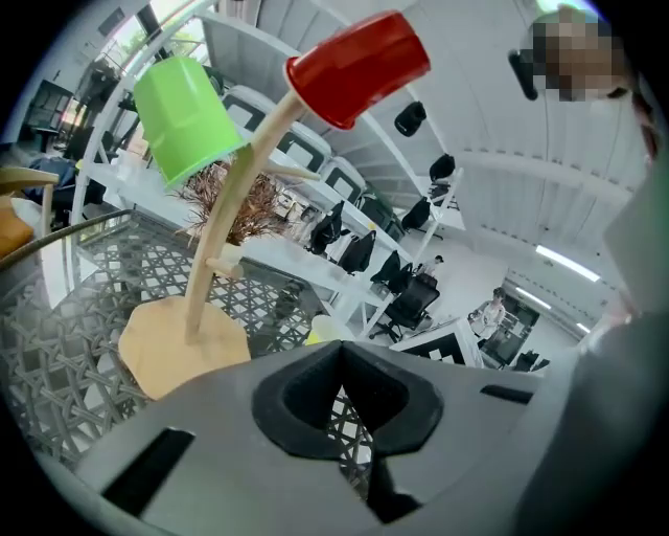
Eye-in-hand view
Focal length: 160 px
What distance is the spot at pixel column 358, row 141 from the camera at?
From the viewpoint of this photo, the spot at pixel column 358, row 141 is 81.1cm away.
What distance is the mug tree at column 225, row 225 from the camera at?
From the viewpoint of this photo, the mug tree at column 225, row 225 is 11.2cm away.
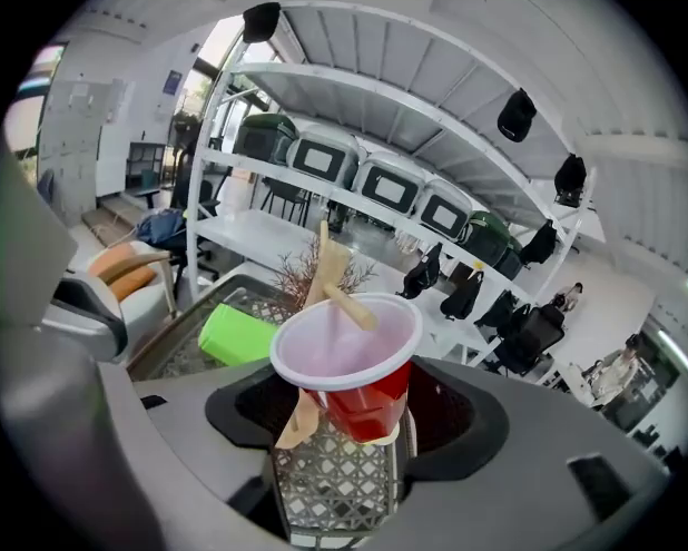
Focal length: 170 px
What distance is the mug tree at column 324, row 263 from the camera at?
From the viewpoint of this photo, the mug tree at column 324, row 263 is 13.2cm away.
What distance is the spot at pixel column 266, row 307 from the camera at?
From the viewpoint of this photo, the spot at pixel column 266, row 307 is 50.0cm away.
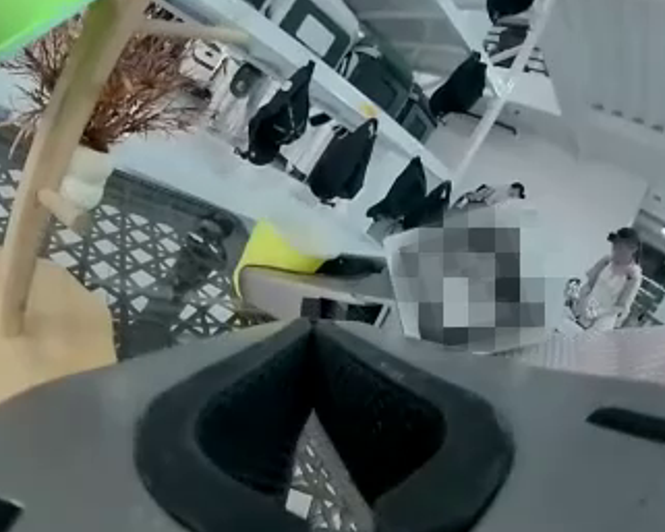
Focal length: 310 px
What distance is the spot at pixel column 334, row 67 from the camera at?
From the viewpoint of this photo, the spot at pixel column 334, row 67 is 81.5cm away.
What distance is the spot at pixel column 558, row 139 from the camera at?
From the viewpoint of this photo, the spot at pixel column 558, row 139 is 353.0cm away.
